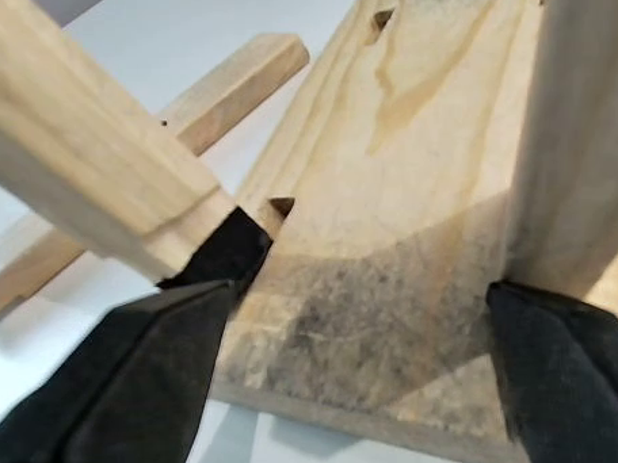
Check which of pixel (x=472, y=255) and pixel (x=439, y=161) is farther from the camera.
Pixel (x=439, y=161) is deeper.
From where this photo was taken, how far away is pixel (x=408, y=368)?
Maybe 3.6 in.
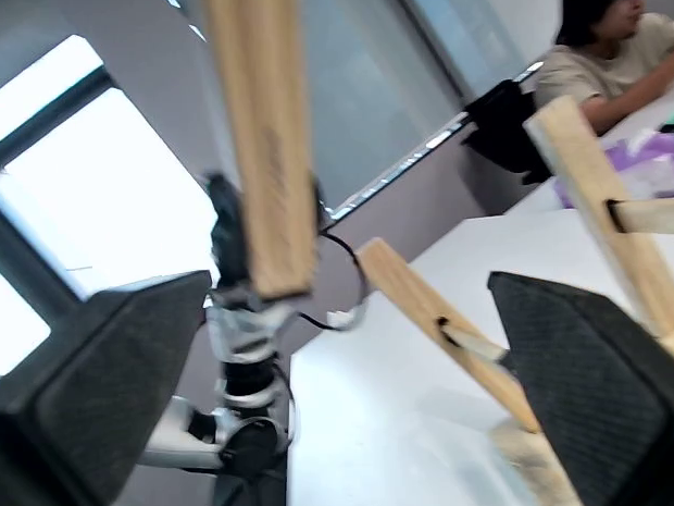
Check which of pixel (x=563, y=70) and pixel (x=262, y=395) is farther from the camera.
Pixel (x=563, y=70) is deeper.
From where this photo was taken, how far away is pixel (x=621, y=75)?
Maybe 41.9 in.
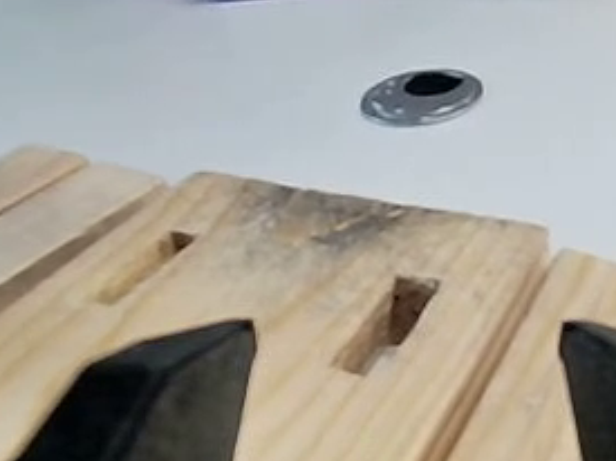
Check which of pixel (x=23, y=294) and pixel (x=173, y=370) is farther from the camera.
Pixel (x=23, y=294) is deeper.
From where this photo was taken, how far away is pixel (x=88, y=238)?
Maybe 9.2 in.
